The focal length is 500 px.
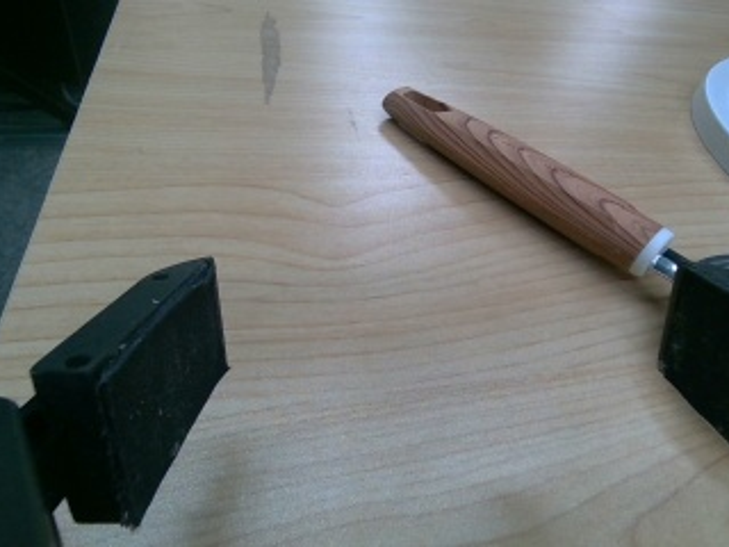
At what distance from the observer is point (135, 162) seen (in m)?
0.178

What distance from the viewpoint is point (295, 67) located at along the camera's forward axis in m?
0.234

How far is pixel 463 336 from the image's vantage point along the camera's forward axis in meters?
0.142

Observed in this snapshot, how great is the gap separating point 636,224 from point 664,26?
268mm

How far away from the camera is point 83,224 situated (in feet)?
0.514

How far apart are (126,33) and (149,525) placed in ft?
0.736

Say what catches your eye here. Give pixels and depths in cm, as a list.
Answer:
- wooden-handled metal scoop (529, 181): 17.1 cm

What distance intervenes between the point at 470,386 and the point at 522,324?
2.9 cm

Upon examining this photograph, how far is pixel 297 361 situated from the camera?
13.2 centimetres

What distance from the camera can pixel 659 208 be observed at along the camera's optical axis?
192 mm

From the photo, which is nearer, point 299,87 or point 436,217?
point 436,217

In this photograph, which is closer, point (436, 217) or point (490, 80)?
point (436, 217)

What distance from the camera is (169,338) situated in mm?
75

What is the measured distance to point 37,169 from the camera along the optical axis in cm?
112.1

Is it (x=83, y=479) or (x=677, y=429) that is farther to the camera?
(x=677, y=429)

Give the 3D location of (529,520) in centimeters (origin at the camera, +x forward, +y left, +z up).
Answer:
(11.0, -3.8, -5.6)

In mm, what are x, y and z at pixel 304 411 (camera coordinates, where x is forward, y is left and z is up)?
(123, 15, -34)

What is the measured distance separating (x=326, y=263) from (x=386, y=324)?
0.029 m
